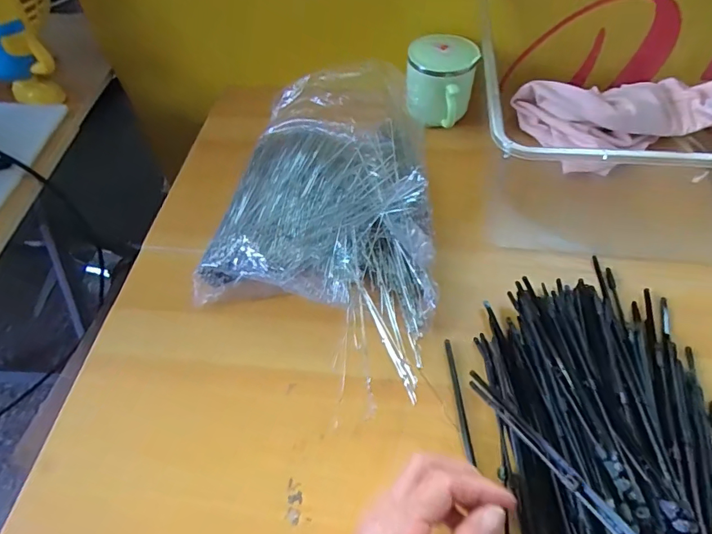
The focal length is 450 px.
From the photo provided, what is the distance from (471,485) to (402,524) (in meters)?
0.047

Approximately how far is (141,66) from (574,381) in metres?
0.646

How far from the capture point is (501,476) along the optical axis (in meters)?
0.315

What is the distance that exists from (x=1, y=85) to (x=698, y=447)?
86.1 centimetres

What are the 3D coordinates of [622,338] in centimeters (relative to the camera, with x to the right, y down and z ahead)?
(21.5, 5.7, 36.2)

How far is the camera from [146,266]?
466 millimetres

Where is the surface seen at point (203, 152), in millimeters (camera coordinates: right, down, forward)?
(-187, -140, 550)

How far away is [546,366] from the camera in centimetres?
33.7

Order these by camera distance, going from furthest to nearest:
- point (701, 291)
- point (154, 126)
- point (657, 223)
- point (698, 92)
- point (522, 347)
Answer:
1. point (154, 126)
2. point (698, 92)
3. point (657, 223)
4. point (701, 291)
5. point (522, 347)

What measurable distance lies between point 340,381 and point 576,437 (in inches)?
6.64

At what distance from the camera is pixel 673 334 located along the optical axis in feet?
1.265

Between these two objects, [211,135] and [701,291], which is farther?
[211,135]

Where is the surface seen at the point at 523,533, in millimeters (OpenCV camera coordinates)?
(110, 176, 296)

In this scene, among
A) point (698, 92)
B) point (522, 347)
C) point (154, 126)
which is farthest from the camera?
point (154, 126)

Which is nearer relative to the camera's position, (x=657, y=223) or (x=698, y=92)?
(x=657, y=223)

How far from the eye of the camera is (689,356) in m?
0.370

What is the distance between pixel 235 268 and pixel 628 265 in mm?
363

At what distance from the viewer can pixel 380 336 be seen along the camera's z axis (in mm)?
363

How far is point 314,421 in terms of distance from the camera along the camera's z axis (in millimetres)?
351

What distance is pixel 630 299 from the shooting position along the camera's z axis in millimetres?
402

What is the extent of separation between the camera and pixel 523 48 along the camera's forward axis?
55.0cm

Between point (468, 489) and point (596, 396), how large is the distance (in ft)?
0.410

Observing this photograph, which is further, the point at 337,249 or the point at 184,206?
the point at 184,206
